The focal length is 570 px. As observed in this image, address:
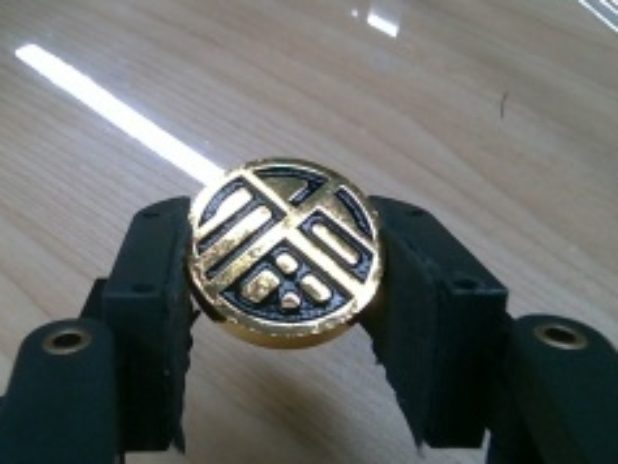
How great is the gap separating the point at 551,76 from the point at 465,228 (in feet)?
0.225

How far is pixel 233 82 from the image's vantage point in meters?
0.176

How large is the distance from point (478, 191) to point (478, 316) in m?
0.096

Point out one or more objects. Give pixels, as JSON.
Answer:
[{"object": "clear lid", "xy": [69, 84]}]

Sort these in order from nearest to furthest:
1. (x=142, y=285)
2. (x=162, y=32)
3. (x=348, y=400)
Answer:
(x=142, y=285), (x=348, y=400), (x=162, y=32)

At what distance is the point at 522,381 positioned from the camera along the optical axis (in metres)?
0.068

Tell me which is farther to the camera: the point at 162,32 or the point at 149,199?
the point at 162,32

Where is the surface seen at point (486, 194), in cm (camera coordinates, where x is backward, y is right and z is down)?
(-16.4, 4.8, -1.1)

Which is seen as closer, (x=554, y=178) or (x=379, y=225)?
(x=379, y=225)

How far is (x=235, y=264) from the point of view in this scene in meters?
0.091

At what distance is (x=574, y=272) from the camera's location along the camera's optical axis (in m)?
0.154

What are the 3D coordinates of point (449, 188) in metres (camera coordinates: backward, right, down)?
(-0.163, 0.038, -0.012)

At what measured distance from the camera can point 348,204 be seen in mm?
96

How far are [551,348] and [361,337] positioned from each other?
71mm

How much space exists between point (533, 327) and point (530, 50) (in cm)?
14.9

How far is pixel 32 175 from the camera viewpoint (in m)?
0.150

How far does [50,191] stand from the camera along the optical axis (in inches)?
5.85

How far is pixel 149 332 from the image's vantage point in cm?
6.9
